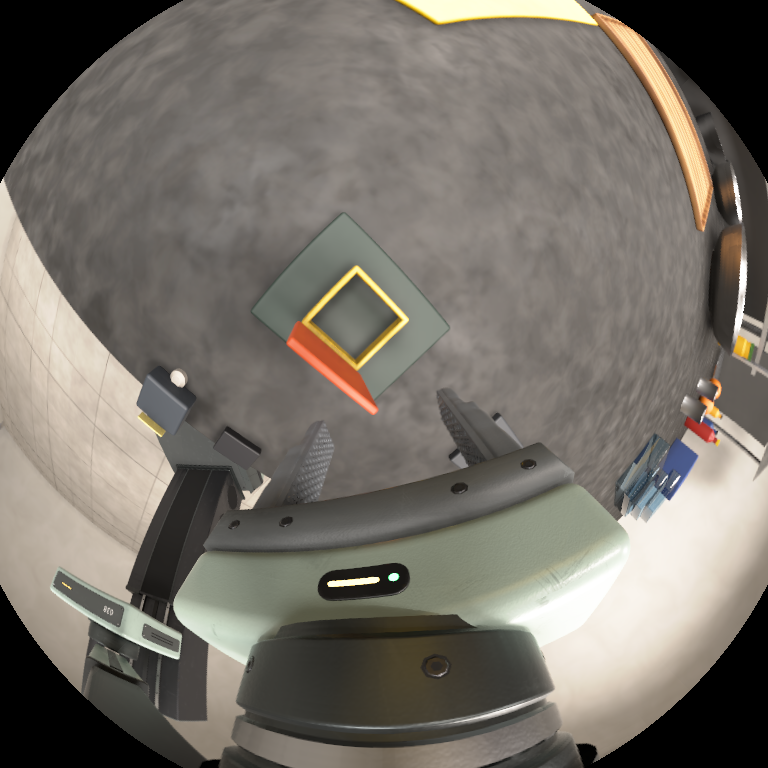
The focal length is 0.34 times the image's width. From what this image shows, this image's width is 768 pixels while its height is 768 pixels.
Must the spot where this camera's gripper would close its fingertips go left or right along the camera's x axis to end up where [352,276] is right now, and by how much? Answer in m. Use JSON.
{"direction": "left", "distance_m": 0.025}

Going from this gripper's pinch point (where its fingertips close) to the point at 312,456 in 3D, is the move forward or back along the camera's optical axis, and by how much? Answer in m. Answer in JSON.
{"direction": "back", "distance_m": 0.042}

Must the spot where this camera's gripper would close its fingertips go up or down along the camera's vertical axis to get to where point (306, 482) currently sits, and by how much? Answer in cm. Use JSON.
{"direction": "down", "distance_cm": 2.4}

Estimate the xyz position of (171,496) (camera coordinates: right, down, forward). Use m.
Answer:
(-0.872, 0.461, 0.750)

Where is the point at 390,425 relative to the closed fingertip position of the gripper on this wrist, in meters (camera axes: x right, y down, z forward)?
(0.008, 0.021, 0.111)

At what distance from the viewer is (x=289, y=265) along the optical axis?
19.4 cm

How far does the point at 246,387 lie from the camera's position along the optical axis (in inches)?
9.50

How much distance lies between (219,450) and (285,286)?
0.648ft

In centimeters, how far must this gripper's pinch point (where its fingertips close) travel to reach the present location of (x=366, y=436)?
11.8

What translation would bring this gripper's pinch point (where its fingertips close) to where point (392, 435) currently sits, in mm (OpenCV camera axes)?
(10, 34, 118)

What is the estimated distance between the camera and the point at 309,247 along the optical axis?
0.191 meters

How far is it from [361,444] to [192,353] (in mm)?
213

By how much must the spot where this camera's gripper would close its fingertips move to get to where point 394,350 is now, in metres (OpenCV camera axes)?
(0.010, -0.058, 0.062)

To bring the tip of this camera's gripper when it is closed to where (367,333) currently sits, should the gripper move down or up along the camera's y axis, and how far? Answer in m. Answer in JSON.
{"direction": "up", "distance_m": 0.072}

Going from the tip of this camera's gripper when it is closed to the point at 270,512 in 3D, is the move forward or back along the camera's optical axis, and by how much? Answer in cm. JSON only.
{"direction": "back", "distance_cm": 11.3}

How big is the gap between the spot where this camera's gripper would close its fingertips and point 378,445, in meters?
0.129

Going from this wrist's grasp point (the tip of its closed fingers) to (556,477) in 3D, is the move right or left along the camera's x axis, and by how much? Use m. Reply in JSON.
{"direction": "right", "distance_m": 0.044}

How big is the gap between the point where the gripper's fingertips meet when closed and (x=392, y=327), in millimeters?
86

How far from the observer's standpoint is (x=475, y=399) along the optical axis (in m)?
0.304

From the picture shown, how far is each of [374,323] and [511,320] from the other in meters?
0.159
